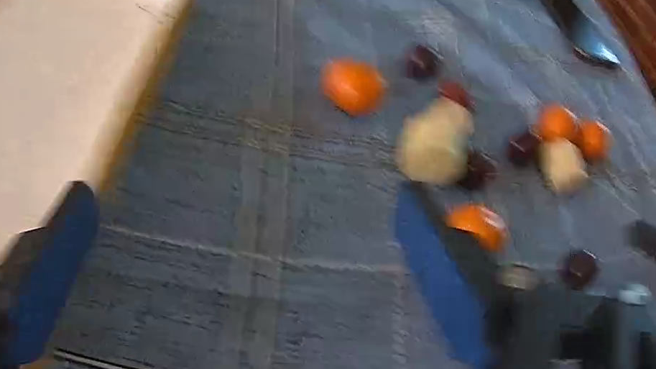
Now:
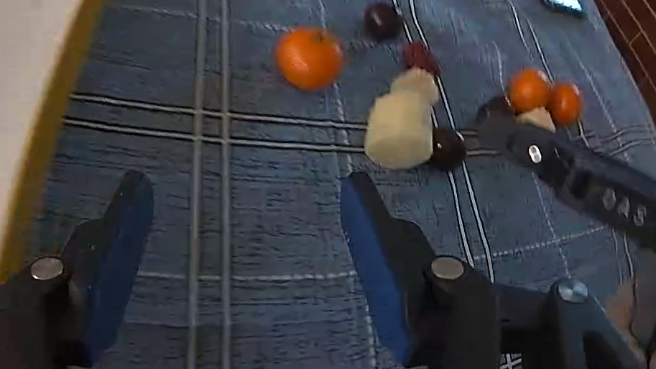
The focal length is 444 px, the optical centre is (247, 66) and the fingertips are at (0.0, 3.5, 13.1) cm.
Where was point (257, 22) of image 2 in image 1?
[314, 58]
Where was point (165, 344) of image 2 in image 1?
[213, 309]
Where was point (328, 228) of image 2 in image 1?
[366, 228]
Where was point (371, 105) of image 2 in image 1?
[410, 132]
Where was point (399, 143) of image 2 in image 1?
[433, 163]
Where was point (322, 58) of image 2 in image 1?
[368, 86]
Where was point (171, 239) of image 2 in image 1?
[229, 223]
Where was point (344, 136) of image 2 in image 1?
[385, 155]
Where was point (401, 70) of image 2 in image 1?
[438, 103]
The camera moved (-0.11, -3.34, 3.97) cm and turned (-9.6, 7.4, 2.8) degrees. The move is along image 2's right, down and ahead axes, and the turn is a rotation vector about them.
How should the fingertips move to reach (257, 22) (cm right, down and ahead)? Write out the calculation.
In image 1: (314, 58)
Lens distortion: small
With the camera's turn undone = (314, 58) rotated by (9.6, -7.4, -2.8) degrees = (254, -19)
Shift in y = -19 − 22 = -41 px
Pixels from centre = -19 − 66 = -85 px
Depth = (focal length × move down − pixels from centre × move ahead) ÷ shift = (444 × (-3.34) − (-85) × 3.97) ÷ (-41) = (-1482.96 − (-337.45)) ÷ (-41) = -1145.51 ÷ (-41) = 27.9 cm
Right of the camera = (x − centre x) × depth ÷ focal length = (257 − 247) × 27.9 ÷ 444 = 0.6 cm
Down from the camera = (y − centre y) × depth ÷ focal length = (22 − 66) × 27.9 ÷ 444 = -2.8 cm
Offset = (right, down, depth) − fingertips = (0.6, -2.8, 27.9) − (0.0, 3.5, 13.1) = (0.6, -6.3, 14.8) cm
Would the fingertips close on that exact spot? no
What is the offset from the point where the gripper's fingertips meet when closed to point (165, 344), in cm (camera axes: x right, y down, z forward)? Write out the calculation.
In image 1: (213, 309)
Lens distortion: too large to triangulate
Depth ≈ 15.6 cm
Right of the camera ≈ -3.4 cm
Down from the camera ≈ 11.6 cm
Offset = (right, down, depth) − fingertips = (-3.4, 11.6, 15.6) − (0.0, 3.5, 13.1) = (-3.4, 8.1, 2.5) cm
Would the fingertips close on that exact spot? no
